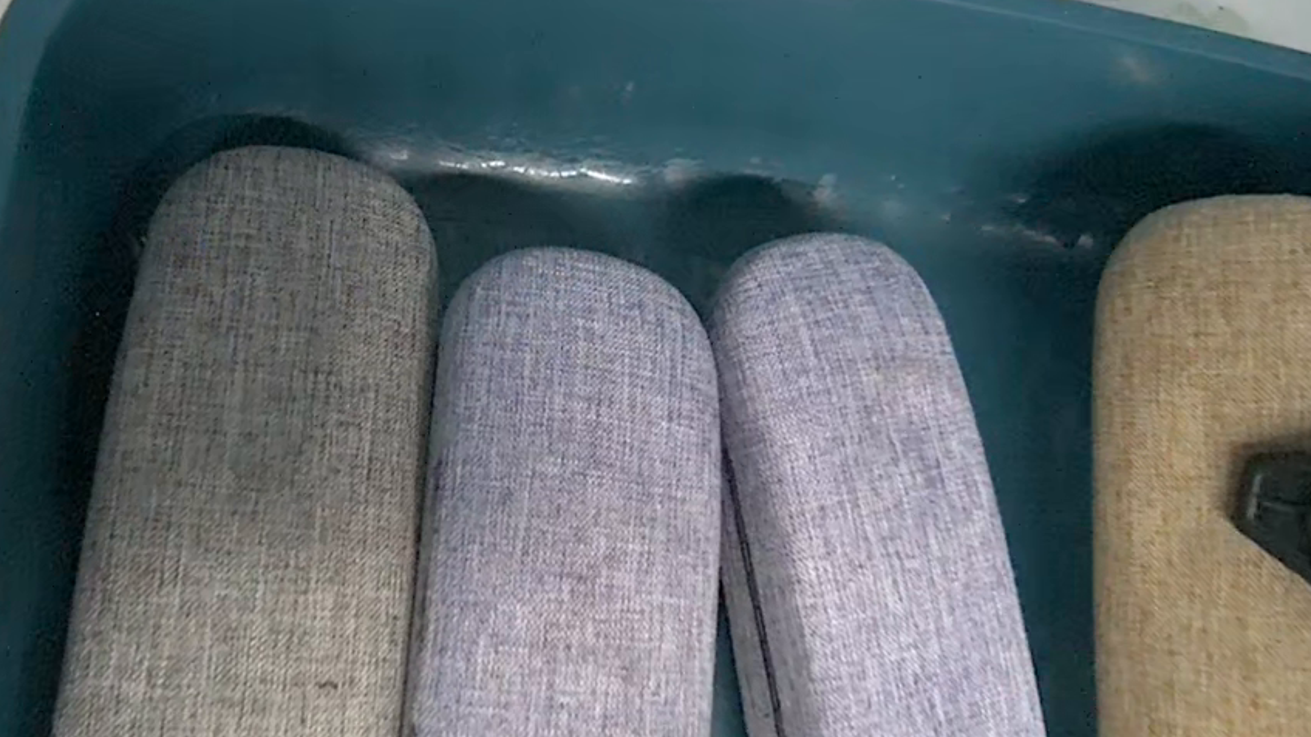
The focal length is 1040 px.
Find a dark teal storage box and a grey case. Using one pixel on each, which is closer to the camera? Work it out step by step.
Dark teal storage box: pixel (660, 93), depth: about 24.4 cm
Grey case: pixel (877, 634), depth: about 20.8 cm
Comparison: 20.8 < 24.4
Closer to the camera: grey case
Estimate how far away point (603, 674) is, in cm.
19.2
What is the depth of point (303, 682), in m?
0.18
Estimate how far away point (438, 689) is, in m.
0.19
